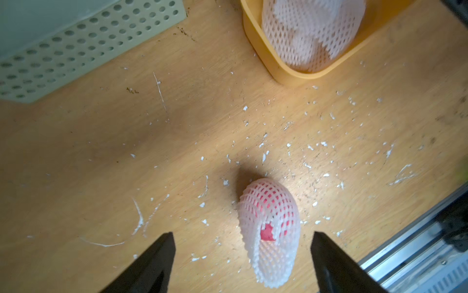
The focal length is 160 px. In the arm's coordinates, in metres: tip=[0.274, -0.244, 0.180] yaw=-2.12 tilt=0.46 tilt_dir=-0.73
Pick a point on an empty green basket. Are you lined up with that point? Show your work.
Empty green basket: at (76, 47)
Where the gripper would land: (230, 179)
Gap right in the picture ≈ -0.189 m
Gap up in the picture ≈ 0.166 m
Picture right, in the arm's axes = (cos(yaw), sin(yaw)) = (cos(-2.12), sin(-2.12)) = (-0.522, -0.853)
Picture up, in the arm's axes = (-sin(yaw), cos(yaw)) = (0.853, -0.522)
Move = gap right × picture right + gap up × picture up = -0.189 × (-0.522, -0.853) + 0.166 × (0.853, -0.522) = (0.240, 0.075) m
New position = tip + move = (0.274, -0.244) + (0.240, 0.075) = (0.514, -0.169) m
Length of the move = √(0.240² + 0.075²) = 0.251 m
Lined up (within 0.02 m)? 0.251 ≥ 0.02, so no
